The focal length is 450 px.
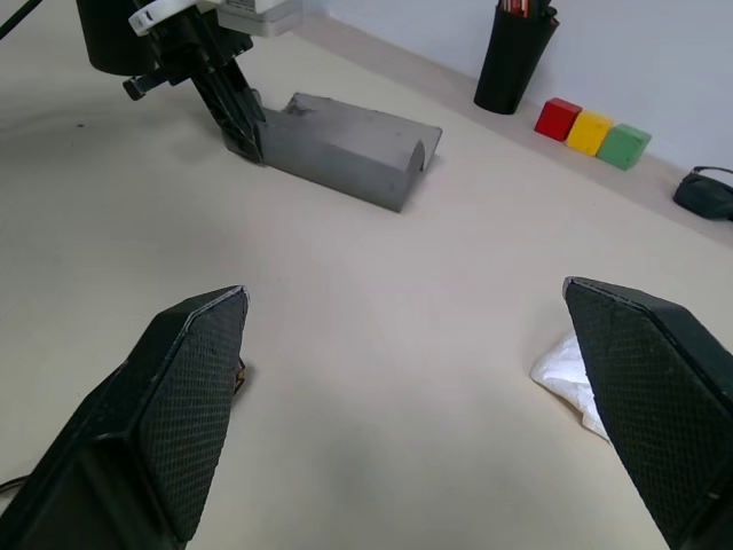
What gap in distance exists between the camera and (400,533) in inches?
5.98

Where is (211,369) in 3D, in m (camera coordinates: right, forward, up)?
(-0.027, 0.080, -0.017)

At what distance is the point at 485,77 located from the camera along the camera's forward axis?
0.598 meters

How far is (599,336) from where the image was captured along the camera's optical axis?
8.6cm

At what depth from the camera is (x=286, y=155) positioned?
353 millimetres

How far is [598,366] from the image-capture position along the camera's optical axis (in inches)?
3.41

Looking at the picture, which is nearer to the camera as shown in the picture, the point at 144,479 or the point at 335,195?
the point at 144,479

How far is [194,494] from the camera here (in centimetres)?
7.1

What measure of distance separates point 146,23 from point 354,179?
0.168 metres

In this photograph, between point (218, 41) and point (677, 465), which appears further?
point (218, 41)

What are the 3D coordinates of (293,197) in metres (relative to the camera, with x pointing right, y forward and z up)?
(-0.049, 0.331, 0.055)

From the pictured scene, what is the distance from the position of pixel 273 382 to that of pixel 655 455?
0.156 metres

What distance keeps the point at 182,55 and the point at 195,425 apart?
31.3cm

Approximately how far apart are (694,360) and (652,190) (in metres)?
0.531

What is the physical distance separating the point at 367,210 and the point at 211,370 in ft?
0.875

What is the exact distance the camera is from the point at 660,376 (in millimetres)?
69

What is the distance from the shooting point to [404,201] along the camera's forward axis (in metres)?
0.345

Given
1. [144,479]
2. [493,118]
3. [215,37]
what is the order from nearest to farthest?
[144,479]
[215,37]
[493,118]

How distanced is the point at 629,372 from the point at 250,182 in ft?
0.983

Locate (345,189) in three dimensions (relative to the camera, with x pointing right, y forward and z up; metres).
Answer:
(-0.012, 0.347, 0.063)

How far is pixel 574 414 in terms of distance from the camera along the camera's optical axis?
0.720 ft

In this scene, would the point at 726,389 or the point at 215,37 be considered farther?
the point at 215,37

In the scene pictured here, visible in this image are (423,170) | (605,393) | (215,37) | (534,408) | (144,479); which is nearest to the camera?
(144,479)
